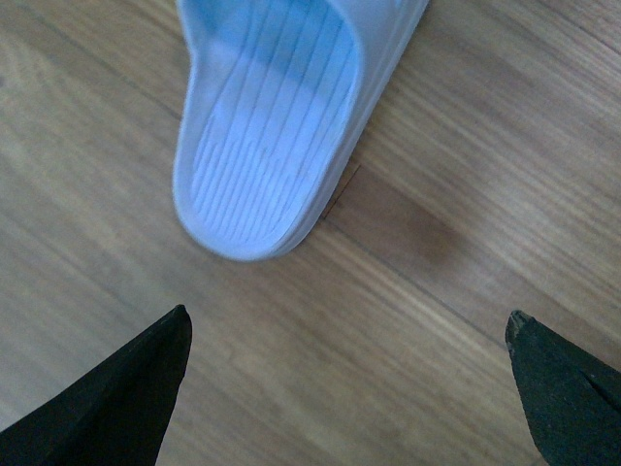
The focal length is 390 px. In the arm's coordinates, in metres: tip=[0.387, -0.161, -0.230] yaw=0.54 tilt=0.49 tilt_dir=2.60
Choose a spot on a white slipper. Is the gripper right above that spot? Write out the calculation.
White slipper: pixel (289, 75)
Where the gripper would land: (372, 262)
Offset right in the image ≈ -0.037 m
Offset up in the image ≈ 0.085 m
Image right, in the arm's axes = (cos(yaw), sin(yaw)) = (cos(0.54), sin(0.54)) = (0.858, 0.514)
Image up, in the arm's axes = (-sin(yaw), cos(yaw)) = (-0.514, 0.858)
Move = offset right × image right + offset up × image up = -0.037 × (0.858, 0.514) + 0.085 × (-0.514, 0.858) = (-0.075, 0.054) m
Goal = tip + move = (0.387, -0.161) + (-0.075, 0.054) = (0.312, -0.107) m
Length of the move = √((-0.075)² + 0.054²) = 0.092 m
Lined up (within 0.02 m)? 0.092 ≥ 0.02, so no
